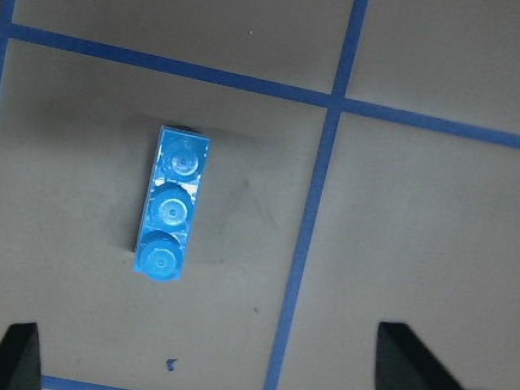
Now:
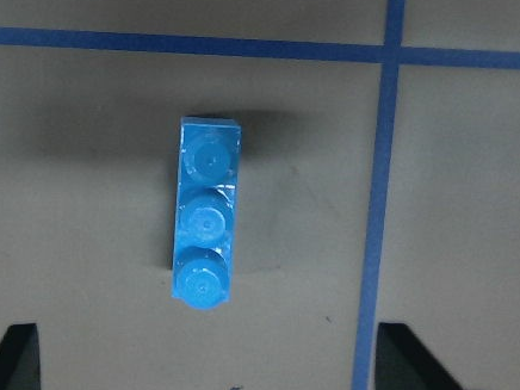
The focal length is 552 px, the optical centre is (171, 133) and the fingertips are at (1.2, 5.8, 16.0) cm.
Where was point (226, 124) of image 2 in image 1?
[198, 136]
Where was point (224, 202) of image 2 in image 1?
[188, 197]
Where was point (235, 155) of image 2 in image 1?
[202, 162]
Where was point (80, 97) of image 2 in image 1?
[80, 95]
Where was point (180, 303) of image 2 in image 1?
[139, 277]
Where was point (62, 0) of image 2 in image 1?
[80, 13]
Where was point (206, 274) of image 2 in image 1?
[166, 253]
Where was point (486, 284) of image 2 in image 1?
[384, 297]
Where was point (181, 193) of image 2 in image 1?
[153, 187]
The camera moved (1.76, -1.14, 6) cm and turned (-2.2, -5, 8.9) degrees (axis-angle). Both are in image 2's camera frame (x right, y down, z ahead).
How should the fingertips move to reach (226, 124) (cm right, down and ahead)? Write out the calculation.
Same point in image 1: (198, 136)
Lens distortion: small
Without the rotation = (198, 136) rotated by (2.2, 5, -8.9) degrees = (245, 107)
Parallax in x = 245 - 226 = 19 px
Pixels from centre = 245 - 171 = 74 px
Depth = (focal length * move right - pixels from centre * move ahead) / parallax = (552 * 1.76 - 74 * 6) / 19 = (971.52 - 444) / 19 = 527.52 / 19 = 27.8 cm
Right of the camera = (x - centre x) * depth / focal length = (226 - 171) * 27.8 / 552 = 2.8 cm
Down from the camera = (y - centre y) * depth / focal length = (124 - 133) * 27.8 / 552 = -0.5 cm
From the fingertips = (right, down, depth) - fingertips = (2.8, -0.5, 27.8) - (1.2, 5.8, 16.0) = (1.6, -6.3, 11.8) cm
If I closed now, would that point be between the fingertips? no
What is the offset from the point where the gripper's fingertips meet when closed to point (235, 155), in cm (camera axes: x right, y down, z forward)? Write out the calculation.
Same point in image 1: (202, 162)
Lens distortion: small
Without the rotation = (202, 162) rotated by (2.2, 5, -8.9) degrees = (253, 132)
Parallax in y = 132 - 155 = -23 px
Pixels from centre = 132 - 133 = -1 px
Depth = (focal length * move down - pixels from centre * move ahead) / parallax = (552 * (-1.14) - (-1) * 6) / (-23) = (-629.28 - (-6)) / (-23) = -623.28 / (-23) = 27.1 cm
Right of the camera = (x - centre x) * depth / focal length = (235 - 171) * 27.1 / 552 = 3.1 cm
Down from the camera = (y - centre y) * depth / focal length = (155 - 133) * 27.1 / 552 = 1.1 cm
From the fingertips = (right, down, depth) - fingertips = (3.1, 1.1, 27.1) - (1.2, 5.8, 16.0) = (1.9, -4.7, 11.1) cm
If I closed now, would that point be between the fingertips? no
